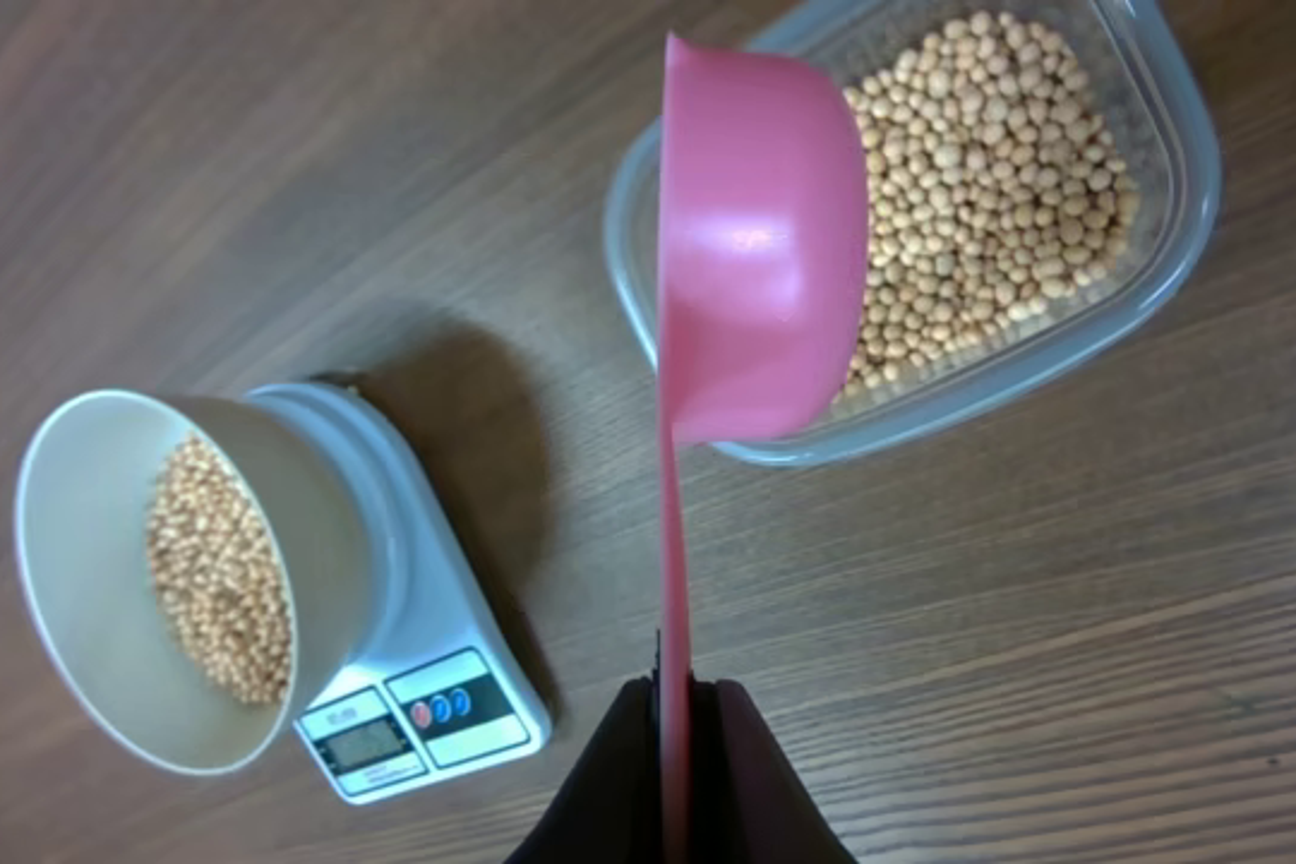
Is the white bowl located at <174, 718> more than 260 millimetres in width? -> No.
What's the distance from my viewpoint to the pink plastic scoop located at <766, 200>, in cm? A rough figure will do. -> About 12 centimetres from the camera.
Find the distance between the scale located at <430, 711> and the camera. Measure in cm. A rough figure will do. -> Looks like 39 centimetres.
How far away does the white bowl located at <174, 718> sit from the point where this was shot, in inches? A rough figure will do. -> That's 14 inches.
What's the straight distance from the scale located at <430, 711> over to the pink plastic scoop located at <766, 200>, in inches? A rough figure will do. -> About 14 inches.
